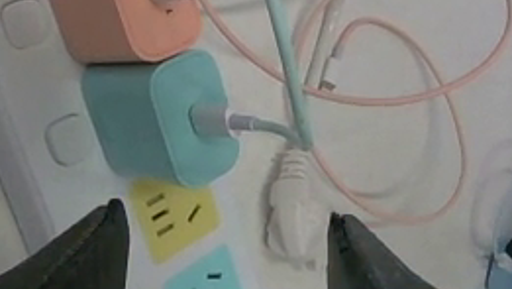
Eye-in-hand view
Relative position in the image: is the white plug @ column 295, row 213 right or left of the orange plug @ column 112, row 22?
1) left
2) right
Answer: 2)
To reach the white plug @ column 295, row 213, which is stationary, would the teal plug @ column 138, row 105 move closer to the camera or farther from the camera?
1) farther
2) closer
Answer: 1)
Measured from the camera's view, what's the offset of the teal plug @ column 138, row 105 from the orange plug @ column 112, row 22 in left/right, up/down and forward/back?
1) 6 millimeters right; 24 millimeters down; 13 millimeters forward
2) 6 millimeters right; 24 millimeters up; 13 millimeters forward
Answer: 1)
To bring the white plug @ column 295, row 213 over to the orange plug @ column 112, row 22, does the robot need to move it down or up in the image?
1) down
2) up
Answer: 2)
